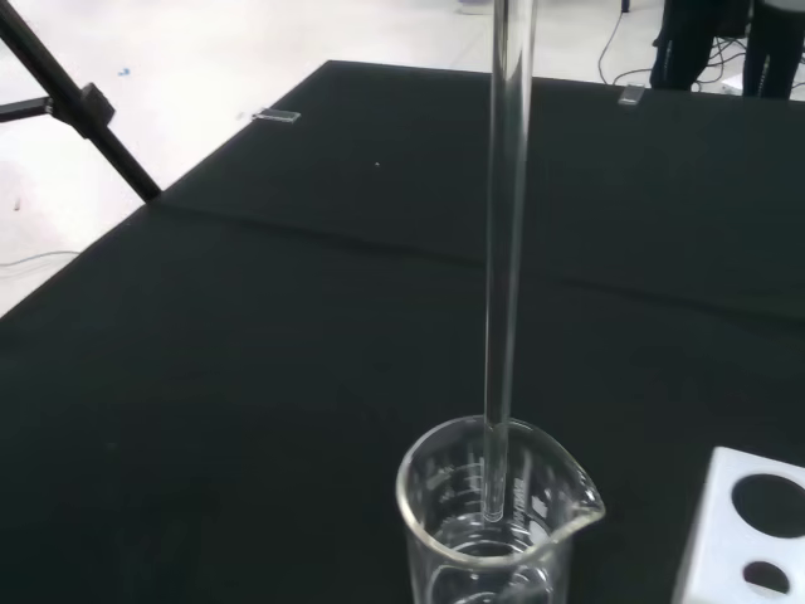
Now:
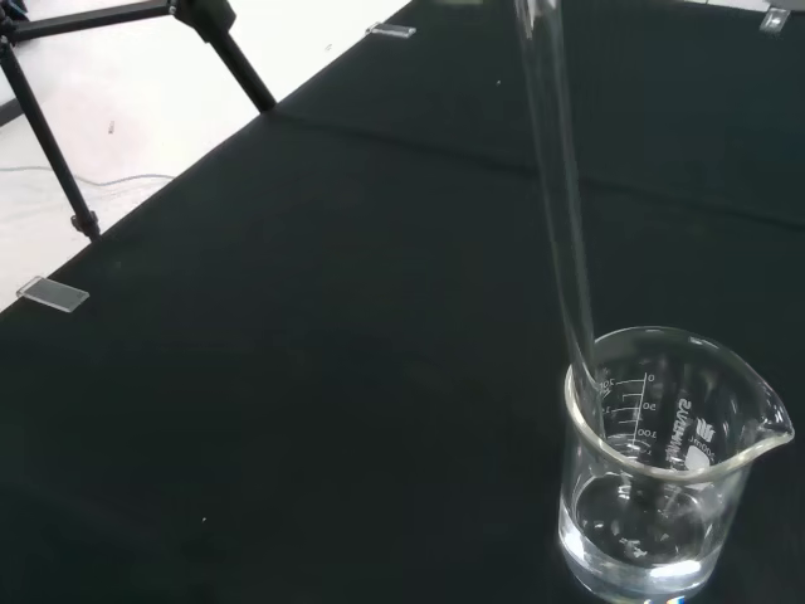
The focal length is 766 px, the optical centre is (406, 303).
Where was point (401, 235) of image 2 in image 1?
[279, 322]
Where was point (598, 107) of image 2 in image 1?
[468, 186]
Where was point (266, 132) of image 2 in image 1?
[147, 224]
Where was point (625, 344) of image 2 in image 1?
[452, 434]
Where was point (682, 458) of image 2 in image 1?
[527, 531]
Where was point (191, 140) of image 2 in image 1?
[102, 213]
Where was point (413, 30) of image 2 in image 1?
[298, 115]
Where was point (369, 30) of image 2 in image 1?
[255, 116]
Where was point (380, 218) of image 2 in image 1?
[259, 305]
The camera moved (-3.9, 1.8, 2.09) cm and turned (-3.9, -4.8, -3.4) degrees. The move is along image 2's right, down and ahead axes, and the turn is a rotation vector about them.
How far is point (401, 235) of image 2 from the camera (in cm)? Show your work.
Match in image 1: (279, 322)
Lens distortion: small
Corrected for the turn = (279, 322) rotated by (3.9, 4.8, 3.4) degrees = (345, 264)
Parallax in x = 345 − 401 = -56 px
Pixels from centre = 345 − 406 = -61 px
Depth = (focal length × move right − pixels from centre × move ahead) ÷ parallax = (766 × (-3.9) − (-61) × 2.09) ÷ (-56) = (-2987.4 − (-127.49)) ÷ (-56) = -2859.91 ÷ (-56) = 51.1 cm
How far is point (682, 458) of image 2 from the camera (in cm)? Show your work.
Match in image 1: (527, 531)
Lens distortion: small
Corrected for the turn = (527, 531) rotated by (3.9, 4.8, 3.4) degrees = (579, 487)
Parallax in x = 579 − 682 = -103 px
Pixels from centre = 579 − 406 = 173 px
Depth = (focal length × move right − pixels from centre × move ahead) ÷ parallax = (766 × (-3.9) − 173 × 2.09) ÷ (-103) = (-2987.4 − 361.57) ÷ (-103) = -3348.97 ÷ (-103) = 32.5 cm
